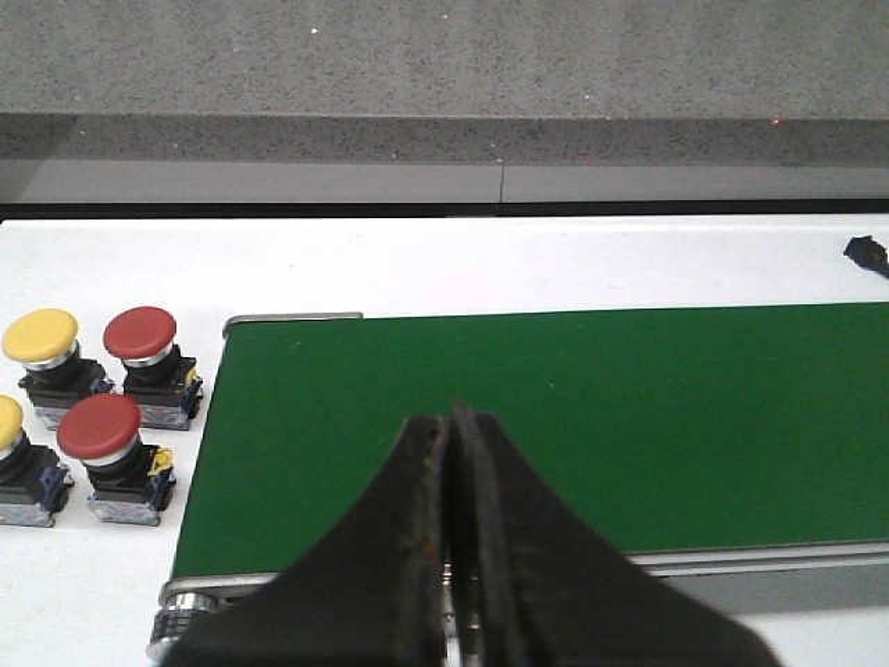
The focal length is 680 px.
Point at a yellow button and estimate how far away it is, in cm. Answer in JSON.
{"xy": [40, 335], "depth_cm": 37.3}
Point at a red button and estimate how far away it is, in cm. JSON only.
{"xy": [139, 335], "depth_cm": 37.6}
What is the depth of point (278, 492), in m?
0.317
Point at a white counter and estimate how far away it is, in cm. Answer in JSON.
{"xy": [82, 598], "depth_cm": 34.4}
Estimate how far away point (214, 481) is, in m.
0.320
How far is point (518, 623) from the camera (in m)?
0.060
